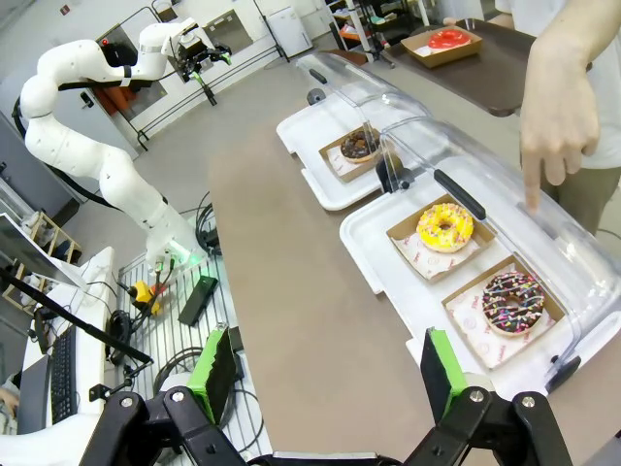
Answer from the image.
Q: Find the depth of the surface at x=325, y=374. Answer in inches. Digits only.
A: 20.8
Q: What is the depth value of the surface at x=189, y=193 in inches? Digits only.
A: 109.1
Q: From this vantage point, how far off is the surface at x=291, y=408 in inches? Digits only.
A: 20.2
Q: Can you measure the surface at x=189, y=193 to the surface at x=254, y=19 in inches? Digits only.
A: 97.1
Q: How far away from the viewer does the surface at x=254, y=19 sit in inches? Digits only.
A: 143.6
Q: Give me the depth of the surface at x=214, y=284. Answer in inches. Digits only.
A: 37.7
